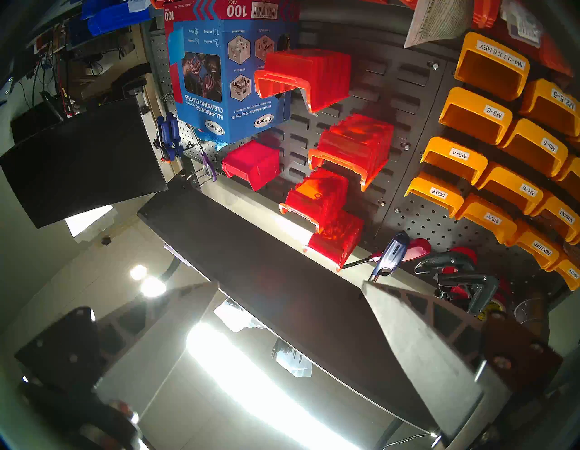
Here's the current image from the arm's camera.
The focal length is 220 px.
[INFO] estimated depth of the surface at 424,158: 0.333 m.
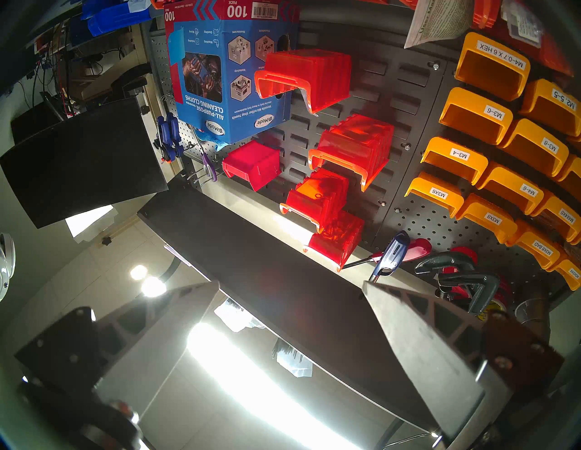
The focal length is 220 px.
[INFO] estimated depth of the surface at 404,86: 0.345 m.
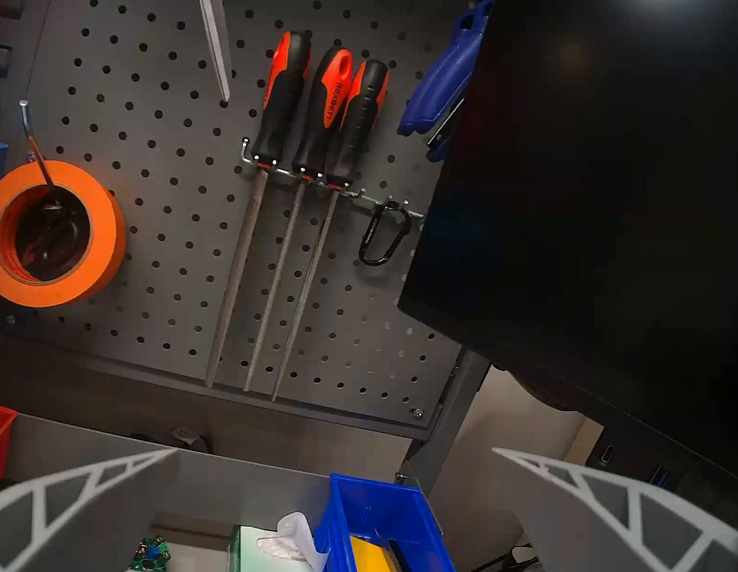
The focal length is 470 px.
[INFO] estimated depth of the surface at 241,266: 0.394 m.
